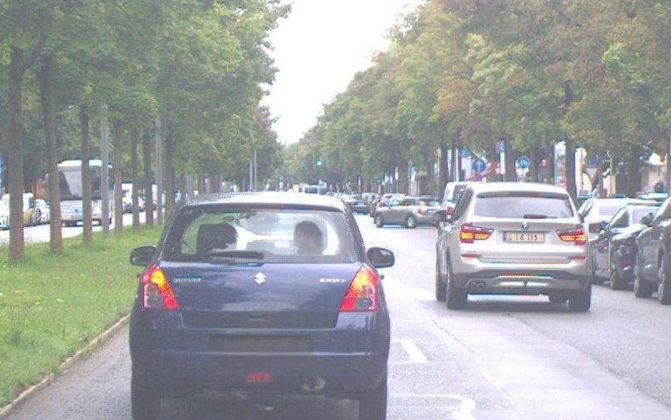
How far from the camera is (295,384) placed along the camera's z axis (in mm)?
17478

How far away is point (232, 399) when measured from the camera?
59.7 feet

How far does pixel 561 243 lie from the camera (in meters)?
35.8

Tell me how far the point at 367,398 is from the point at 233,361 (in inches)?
44.6

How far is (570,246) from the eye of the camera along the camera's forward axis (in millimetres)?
35870

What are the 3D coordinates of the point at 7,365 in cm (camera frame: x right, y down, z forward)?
(-241, 114, 2105)

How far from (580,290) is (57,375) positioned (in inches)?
616

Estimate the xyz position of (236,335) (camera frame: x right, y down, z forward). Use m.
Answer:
(-0.60, 0.76, 17.56)

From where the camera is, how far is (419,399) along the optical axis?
821 inches

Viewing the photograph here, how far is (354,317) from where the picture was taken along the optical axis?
57.3 ft

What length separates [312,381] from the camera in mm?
17456

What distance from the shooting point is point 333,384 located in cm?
1747

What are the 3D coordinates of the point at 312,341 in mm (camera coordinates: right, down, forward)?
(-144, 796, 17446)

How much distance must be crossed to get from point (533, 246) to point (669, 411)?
51.6 feet

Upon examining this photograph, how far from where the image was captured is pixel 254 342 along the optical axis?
1741 cm
